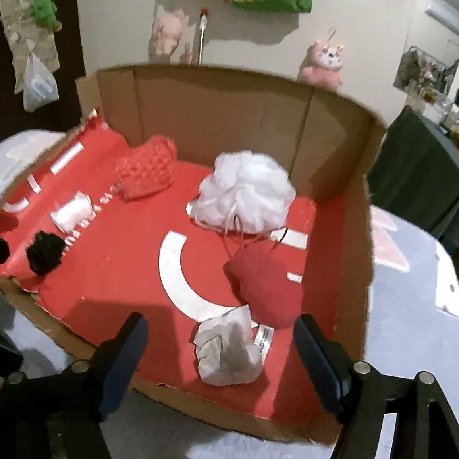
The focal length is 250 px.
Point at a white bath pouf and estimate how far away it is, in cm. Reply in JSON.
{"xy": [245, 194], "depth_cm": 21.3}
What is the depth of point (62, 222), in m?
0.226
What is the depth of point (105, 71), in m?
0.233
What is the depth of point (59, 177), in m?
0.254
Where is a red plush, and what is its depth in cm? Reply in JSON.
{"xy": [269, 286], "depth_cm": 18.3}
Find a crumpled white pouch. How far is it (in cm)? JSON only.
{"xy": [227, 353], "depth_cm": 16.7}
